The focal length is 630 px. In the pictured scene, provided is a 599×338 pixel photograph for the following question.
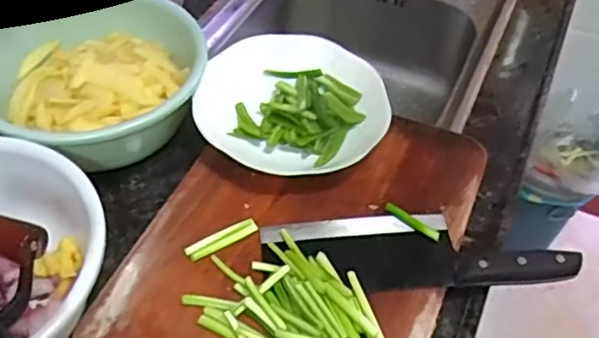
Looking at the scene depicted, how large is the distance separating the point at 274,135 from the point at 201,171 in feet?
0.278

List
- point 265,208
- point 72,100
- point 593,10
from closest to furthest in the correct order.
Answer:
point 265,208 < point 72,100 < point 593,10

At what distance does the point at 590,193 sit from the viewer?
1318 mm

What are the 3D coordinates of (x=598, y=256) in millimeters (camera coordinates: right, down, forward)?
(769, 224, 1617)

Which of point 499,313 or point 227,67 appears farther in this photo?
point 499,313

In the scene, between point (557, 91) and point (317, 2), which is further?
point (557, 91)

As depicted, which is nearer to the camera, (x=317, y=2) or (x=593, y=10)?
(x=317, y=2)

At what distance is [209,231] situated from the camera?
60.3 cm

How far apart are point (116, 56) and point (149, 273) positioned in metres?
0.280

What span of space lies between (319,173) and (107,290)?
232 mm

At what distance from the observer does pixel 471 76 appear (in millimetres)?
831

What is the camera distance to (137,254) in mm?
583

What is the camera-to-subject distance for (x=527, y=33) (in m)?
0.900

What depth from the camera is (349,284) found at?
1.880 ft

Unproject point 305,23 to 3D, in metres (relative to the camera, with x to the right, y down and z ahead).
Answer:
(0.009, -0.238, 1.030)

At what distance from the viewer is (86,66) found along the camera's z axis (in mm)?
673

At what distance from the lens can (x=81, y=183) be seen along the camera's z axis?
547 mm

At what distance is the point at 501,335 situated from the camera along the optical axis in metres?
1.442

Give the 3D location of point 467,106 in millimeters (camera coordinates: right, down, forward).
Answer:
(209, -78, 783)

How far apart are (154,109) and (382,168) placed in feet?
0.815

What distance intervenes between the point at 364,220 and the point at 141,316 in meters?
0.232

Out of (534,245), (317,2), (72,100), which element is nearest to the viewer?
(72,100)

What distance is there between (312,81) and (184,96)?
150 mm
